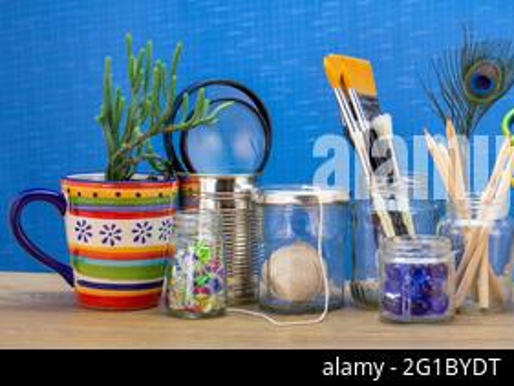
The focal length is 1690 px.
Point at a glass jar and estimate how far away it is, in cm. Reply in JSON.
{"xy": [374, 224], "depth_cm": 142.8}
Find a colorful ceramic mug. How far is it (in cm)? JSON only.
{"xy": [108, 238], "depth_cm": 139.1}
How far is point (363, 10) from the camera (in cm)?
186.3
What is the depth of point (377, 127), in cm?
141.4
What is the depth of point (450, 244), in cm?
138.0
